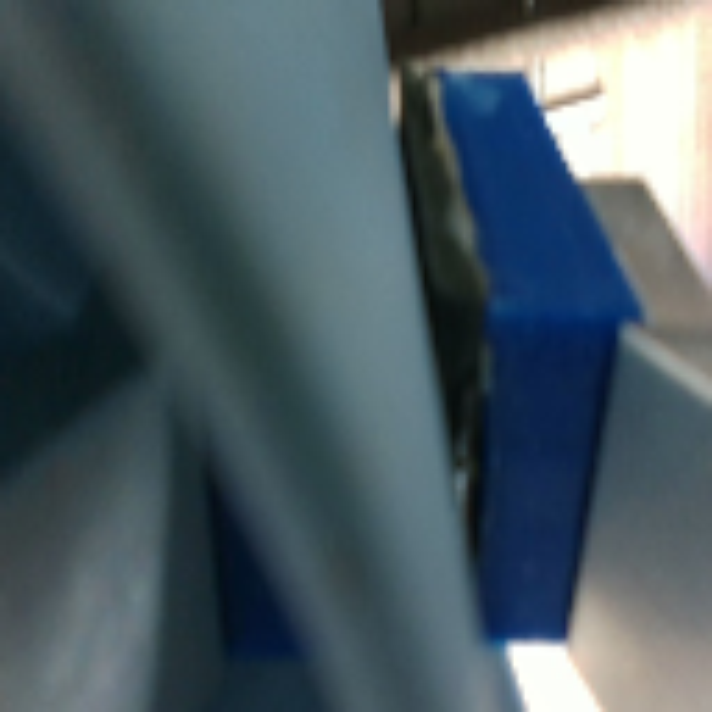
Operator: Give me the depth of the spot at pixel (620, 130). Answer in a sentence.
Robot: The range from the camera to the spot at pixel (620, 130) is 62.4 cm.
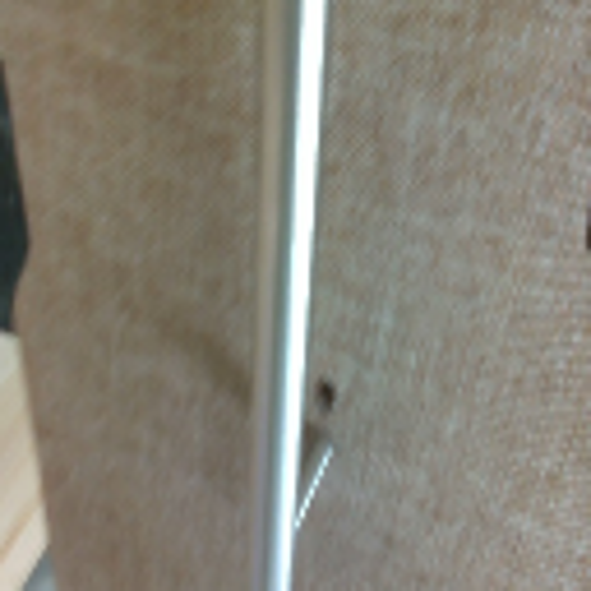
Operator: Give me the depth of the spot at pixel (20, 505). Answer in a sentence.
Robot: The range from the camera to the spot at pixel (20, 505) is 61.1 cm.
